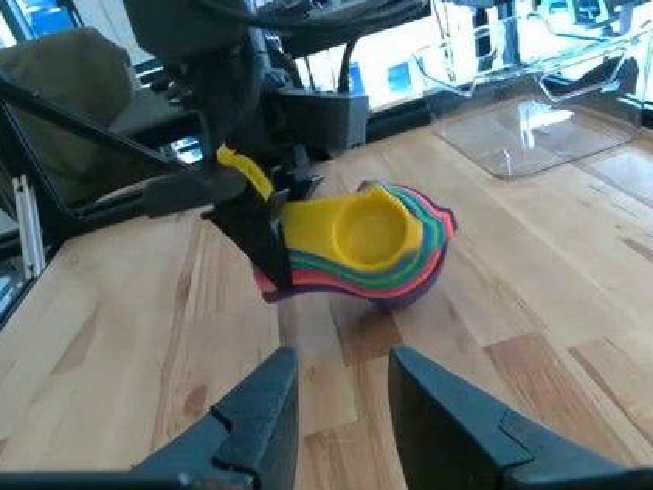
- How deep is the small yellow plastic measuring cup relative to the fingertips, in the gripper's pointing direction?
A: 43.5 centimetres
B: 23.0 centimetres
C: 12.2 centimetres
- B
- My fingers vs the small yellow plastic measuring cup: how far apart, left to right?
A: right: 2.7 centimetres
B: left: 2.7 centimetres
- A
